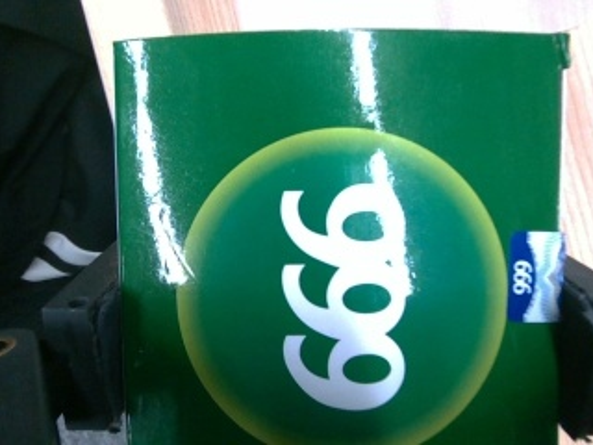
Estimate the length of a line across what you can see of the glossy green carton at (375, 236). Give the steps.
Real size ≈ 7.4 cm
Opposite edges: (122, 235), (555, 238)
Size in the image = sqrt((555 - 122)^2 + (238 - 235)^2) = 433 px
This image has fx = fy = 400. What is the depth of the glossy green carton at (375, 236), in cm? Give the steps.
Depth = focal length * real size / size in the image = 400 * 7.4 / 433 = 6.8 cm
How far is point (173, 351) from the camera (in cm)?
6.9
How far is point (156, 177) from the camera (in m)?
0.067
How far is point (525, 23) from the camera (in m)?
0.189
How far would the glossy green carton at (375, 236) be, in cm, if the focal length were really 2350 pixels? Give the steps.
Depth = focal length * real size / size in the image = 2350 * 7.4 / 433 = 40.2 cm
